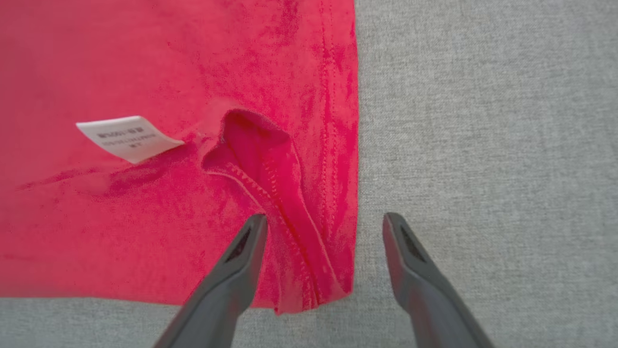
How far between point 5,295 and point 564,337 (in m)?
0.274

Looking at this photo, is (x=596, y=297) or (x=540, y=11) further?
(x=540, y=11)

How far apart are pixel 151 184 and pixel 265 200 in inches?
2.52

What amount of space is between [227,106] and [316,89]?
0.142 feet

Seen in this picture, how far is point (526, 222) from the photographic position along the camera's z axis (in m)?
0.114

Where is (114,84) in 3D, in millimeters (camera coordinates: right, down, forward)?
(-110, -51, 171)

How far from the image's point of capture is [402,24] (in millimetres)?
149

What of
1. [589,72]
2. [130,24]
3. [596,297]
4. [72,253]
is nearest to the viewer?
[596,297]

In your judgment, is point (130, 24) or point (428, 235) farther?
point (130, 24)

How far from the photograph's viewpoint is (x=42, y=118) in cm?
17.5

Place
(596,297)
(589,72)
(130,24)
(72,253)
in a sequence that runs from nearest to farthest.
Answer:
1. (596,297)
2. (589,72)
3. (72,253)
4. (130,24)

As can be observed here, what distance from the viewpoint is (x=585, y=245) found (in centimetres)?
10.8

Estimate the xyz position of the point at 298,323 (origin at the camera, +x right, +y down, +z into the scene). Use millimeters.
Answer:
(-5, 66, 124)

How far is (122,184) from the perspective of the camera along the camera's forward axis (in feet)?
0.505

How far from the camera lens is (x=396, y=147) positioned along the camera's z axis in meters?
0.132

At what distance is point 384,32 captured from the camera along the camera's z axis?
0.489 feet

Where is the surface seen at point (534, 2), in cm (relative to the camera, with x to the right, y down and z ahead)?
(11.0, -8.4, 14.1)

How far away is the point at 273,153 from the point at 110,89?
107mm

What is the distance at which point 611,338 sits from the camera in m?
0.099

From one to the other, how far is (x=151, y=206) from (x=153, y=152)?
1.14 inches

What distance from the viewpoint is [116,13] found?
0.598 ft

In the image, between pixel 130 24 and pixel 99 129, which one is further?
pixel 130 24

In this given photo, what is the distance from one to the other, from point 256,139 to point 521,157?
0.387 ft
